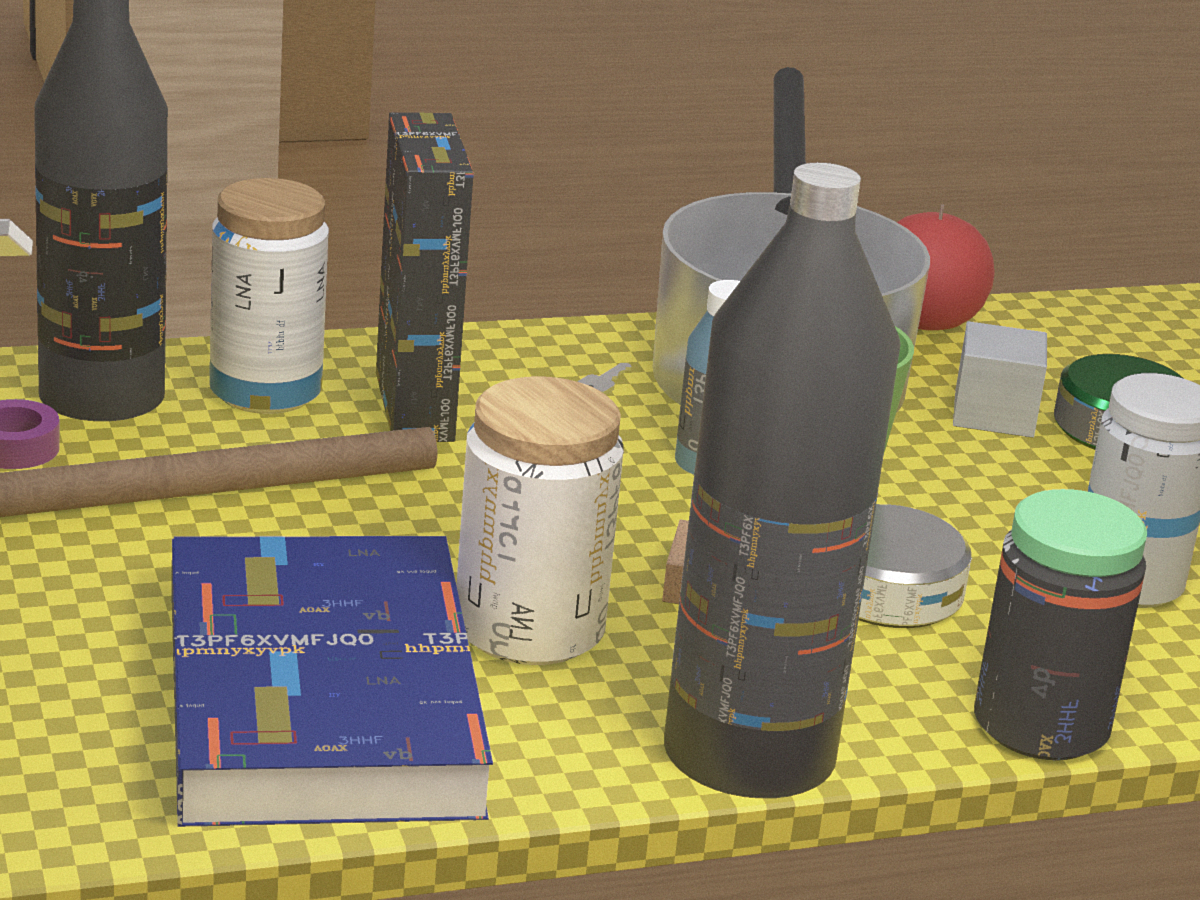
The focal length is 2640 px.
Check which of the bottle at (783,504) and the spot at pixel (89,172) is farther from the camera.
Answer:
the spot at pixel (89,172)
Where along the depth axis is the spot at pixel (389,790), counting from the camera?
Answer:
1.25m
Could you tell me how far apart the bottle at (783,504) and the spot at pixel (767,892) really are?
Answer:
1.28m
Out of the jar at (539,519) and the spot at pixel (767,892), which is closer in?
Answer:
the jar at (539,519)
